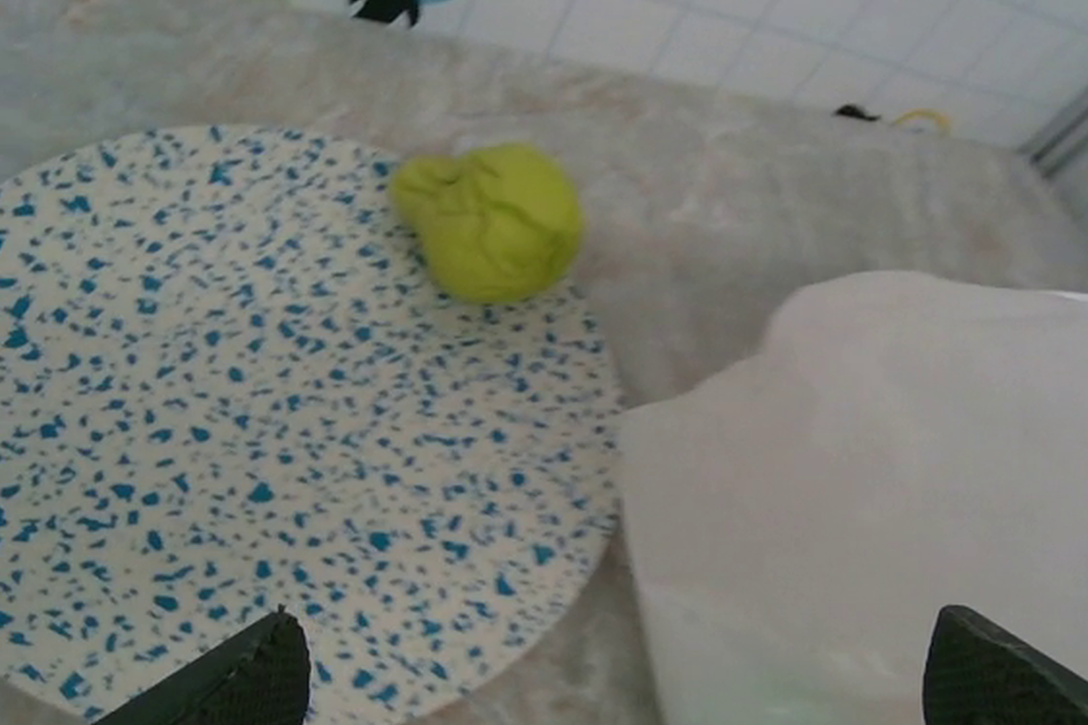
Compute the norm of the vector from the plate at pixel [244, 447] to the green fruit at pixel [489, 217]. Reply in plain English. Answer: roughly 12.2cm
How far should the jaws open to grab the green fruit? Reply in plain English. Answer: Maybe 6.9cm.
